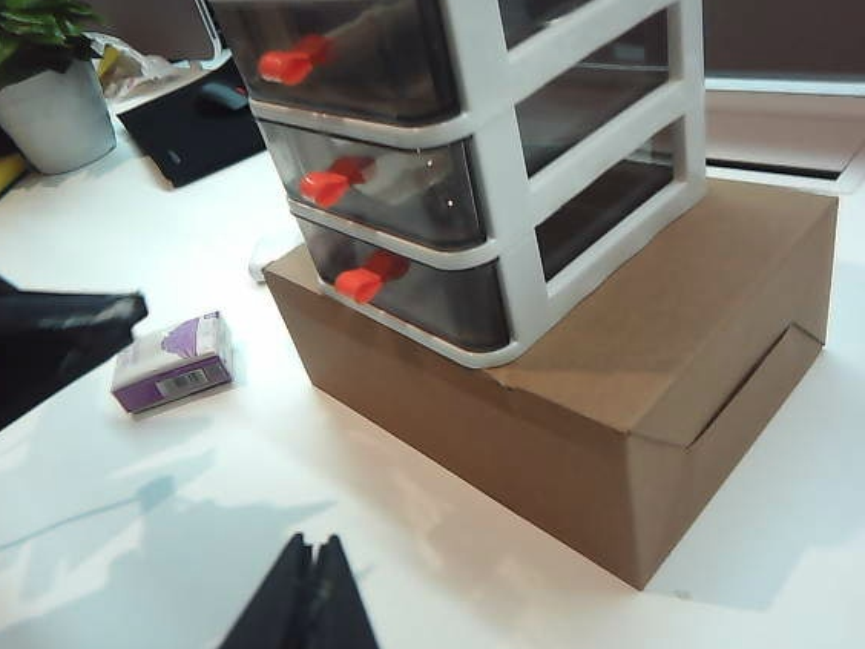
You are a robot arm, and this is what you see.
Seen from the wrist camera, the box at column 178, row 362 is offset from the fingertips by 13.2 cm left.
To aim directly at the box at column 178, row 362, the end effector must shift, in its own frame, down.
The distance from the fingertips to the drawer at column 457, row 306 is 19.1 cm.
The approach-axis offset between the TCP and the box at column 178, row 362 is 30.3 cm.
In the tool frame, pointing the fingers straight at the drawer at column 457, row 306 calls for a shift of 3.5 cm right and 7.0 cm down.
